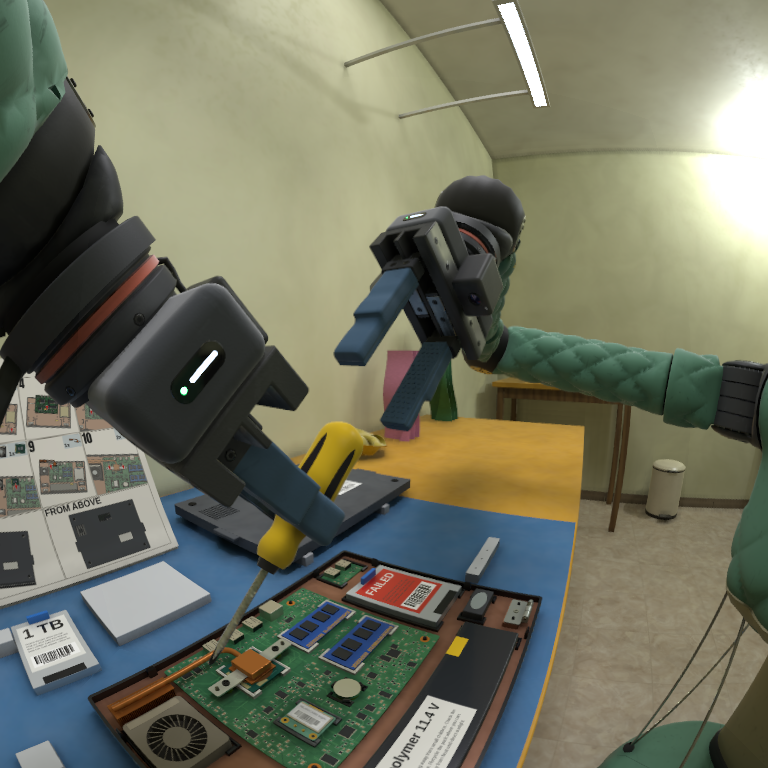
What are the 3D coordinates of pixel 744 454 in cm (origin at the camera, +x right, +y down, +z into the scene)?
(263.5, 51.5, 196.7)

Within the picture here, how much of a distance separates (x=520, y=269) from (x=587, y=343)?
7.713ft

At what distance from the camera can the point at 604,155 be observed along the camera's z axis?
2.33 metres

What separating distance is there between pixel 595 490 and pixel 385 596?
2.79 m

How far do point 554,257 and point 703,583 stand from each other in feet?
7.75

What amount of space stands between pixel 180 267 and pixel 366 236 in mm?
704

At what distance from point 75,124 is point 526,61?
1.41 meters

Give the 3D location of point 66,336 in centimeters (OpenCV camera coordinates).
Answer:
(-9.2, -1.4, 8.6)

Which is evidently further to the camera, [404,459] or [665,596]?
[665,596]

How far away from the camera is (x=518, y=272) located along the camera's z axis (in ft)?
9.11

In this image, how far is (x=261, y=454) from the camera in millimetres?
145

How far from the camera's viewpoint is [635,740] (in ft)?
1.53

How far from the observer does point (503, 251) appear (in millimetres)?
308

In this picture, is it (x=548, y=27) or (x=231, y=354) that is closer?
(x=231, y=354)

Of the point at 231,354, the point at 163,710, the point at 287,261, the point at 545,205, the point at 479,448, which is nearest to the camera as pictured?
the point at 231,354

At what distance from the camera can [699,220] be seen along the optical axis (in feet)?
6.65

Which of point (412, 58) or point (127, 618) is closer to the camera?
point (127, 618)

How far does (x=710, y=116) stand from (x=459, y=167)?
5.993 feet

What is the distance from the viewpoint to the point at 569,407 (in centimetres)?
265.7

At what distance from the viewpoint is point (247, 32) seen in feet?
2.17

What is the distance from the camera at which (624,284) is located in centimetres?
238.7

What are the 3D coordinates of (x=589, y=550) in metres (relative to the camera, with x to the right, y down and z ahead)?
(1.151, 0.933, 1.849)

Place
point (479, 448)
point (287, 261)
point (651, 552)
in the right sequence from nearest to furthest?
point (287, 261), point (479, 448), point (651, 552)
